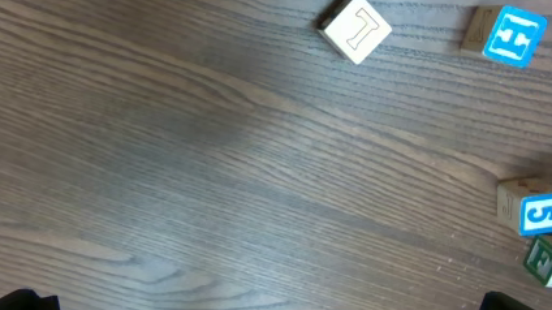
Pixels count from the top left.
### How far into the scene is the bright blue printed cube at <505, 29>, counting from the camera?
About 25.2 cm.

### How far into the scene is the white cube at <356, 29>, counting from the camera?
About 25.3 cm.

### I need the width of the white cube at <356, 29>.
Around 3.1 cm, I'd say.

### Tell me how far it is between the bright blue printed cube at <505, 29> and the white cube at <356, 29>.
Somewhere around 9.0 cm.

